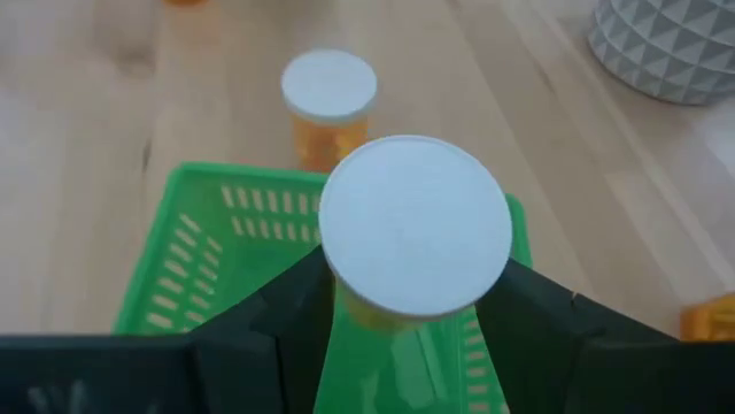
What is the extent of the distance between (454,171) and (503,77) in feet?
0.741

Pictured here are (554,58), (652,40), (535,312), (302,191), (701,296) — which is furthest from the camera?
(554,58)

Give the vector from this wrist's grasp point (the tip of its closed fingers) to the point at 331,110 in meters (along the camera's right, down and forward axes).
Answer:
(-0.026, -0.061, 0.058)

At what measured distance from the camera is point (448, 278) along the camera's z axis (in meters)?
0.080

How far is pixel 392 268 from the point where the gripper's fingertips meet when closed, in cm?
2.9

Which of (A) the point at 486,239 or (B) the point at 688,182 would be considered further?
(B) the point at 688,182

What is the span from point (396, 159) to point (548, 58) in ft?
0.888

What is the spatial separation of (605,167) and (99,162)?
0.320m

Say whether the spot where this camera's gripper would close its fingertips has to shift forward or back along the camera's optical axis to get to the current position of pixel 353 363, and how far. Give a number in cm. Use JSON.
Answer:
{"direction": "forward", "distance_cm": 6.8}

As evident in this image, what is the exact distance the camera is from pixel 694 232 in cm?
23.0

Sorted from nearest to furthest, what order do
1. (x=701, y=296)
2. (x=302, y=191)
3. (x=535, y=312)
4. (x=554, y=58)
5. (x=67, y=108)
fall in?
(x=535, y=312), (x=302, y=191), (x=701, y=296), (x=67, y=108), (x=554, y=58)

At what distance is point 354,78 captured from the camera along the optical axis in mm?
176

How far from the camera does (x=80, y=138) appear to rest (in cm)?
22.5

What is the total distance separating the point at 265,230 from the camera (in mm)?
190

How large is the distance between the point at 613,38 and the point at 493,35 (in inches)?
3.47

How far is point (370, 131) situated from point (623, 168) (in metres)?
0.172

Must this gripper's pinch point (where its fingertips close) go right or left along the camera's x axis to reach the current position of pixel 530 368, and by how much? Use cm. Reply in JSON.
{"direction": "right", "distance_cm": 2.3}

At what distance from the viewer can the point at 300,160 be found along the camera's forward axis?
0.229 meters

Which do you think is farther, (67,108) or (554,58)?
(554,58)

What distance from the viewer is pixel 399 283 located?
0.079 metres

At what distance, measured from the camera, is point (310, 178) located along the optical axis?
0.528 ft

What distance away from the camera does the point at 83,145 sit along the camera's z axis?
0.223m

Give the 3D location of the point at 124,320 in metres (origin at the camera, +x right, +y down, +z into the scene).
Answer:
(-0.083, 0.039, 0.128)

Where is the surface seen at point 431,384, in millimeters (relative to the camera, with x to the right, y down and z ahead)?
(31, 84, 176)

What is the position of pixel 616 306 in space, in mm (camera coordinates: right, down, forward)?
(138, 55, 203)

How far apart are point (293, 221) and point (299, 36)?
0.171 meters

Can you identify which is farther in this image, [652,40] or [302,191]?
[652,40]
